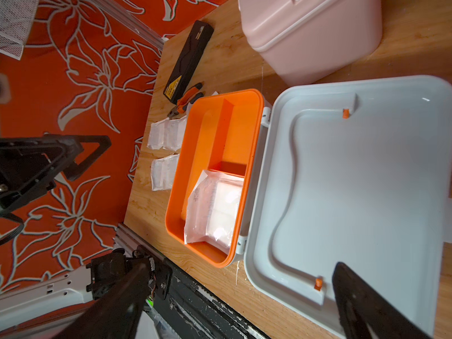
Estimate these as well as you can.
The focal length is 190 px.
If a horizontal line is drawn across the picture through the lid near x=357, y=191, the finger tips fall below it.
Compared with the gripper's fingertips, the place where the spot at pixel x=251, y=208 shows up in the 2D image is higher.
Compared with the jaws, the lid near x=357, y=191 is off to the right.
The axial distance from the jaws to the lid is 4.0 inches.
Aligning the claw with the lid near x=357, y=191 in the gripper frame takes 4.6 inches right and 0.8 inches down.
